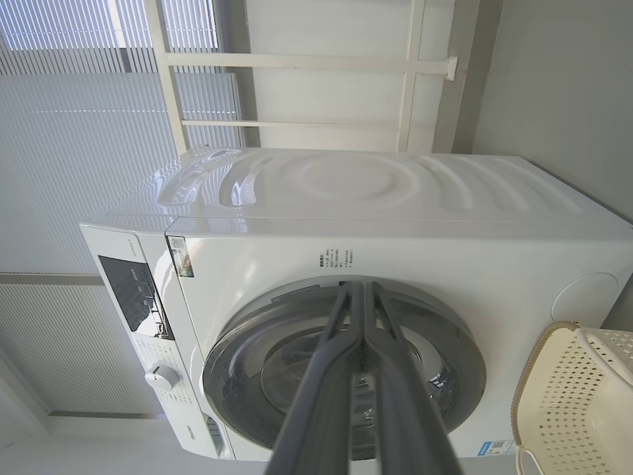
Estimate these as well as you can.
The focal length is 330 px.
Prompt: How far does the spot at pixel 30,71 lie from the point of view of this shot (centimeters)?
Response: Its depth is about 113.8 centimeters.

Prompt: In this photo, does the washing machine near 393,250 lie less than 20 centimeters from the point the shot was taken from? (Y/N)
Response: N.

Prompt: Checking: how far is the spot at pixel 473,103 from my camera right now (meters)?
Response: Roughly 1.028 meters.

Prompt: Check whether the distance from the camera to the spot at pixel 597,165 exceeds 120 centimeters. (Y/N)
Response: N.

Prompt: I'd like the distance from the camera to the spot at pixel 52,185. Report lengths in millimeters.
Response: It's roughly 1314 millimeters from the lens.

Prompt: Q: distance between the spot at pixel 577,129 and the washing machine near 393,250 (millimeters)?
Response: Somewhere around 515 millimeters.

